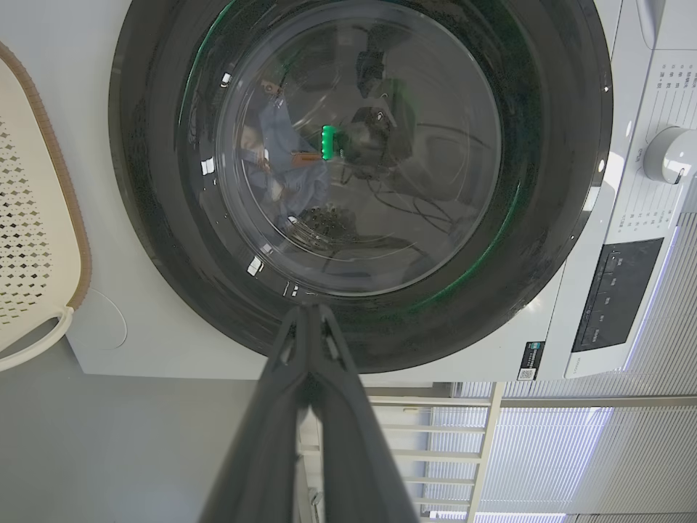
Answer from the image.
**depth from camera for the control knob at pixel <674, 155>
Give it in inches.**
14 in

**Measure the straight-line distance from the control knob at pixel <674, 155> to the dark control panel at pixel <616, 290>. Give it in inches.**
6 in

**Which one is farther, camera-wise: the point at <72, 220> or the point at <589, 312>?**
The point at <589, 312>

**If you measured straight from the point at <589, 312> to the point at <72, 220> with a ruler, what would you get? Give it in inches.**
24 in

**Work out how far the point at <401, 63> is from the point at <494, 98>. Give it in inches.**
4 in

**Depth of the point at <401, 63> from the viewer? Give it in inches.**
13 in

